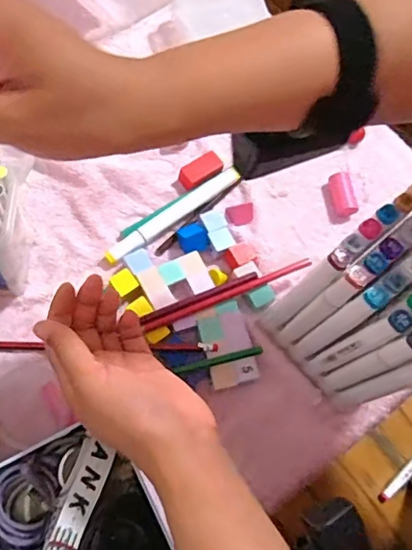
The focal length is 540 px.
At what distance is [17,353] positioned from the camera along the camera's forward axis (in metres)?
0.444

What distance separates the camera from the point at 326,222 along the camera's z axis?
0.546 metres

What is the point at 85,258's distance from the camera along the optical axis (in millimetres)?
489

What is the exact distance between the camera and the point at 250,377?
45.6cm

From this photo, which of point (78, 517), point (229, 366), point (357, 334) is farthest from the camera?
point (229, 366)

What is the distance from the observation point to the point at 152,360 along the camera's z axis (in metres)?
0.389

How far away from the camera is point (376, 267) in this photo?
0.361 meters

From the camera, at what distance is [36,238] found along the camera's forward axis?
0.486 m

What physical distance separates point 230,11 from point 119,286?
1.116 ft

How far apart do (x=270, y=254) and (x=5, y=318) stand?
249 mm

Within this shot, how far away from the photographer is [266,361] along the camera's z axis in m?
0.476

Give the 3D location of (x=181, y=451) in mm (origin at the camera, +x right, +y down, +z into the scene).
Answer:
(-16, 102, 314)

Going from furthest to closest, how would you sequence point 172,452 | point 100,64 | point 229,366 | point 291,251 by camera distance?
point 291,251 > point 229,366 > point 172,452 > point 100,64

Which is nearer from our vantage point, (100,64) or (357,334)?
(100,64)

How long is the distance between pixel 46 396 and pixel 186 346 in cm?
12.1

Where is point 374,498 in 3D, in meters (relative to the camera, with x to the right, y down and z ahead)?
(0.267, 0.363, 0.936)

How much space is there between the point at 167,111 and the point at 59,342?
16.7 centimetres

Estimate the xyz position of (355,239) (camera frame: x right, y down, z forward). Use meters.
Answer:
(0.095, -0.024, 0.363)

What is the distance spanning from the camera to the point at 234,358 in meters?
0.450

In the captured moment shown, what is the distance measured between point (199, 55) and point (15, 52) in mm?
93

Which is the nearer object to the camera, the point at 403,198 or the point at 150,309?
the point at 403,198

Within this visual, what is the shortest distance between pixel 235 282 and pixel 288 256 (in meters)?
0.071
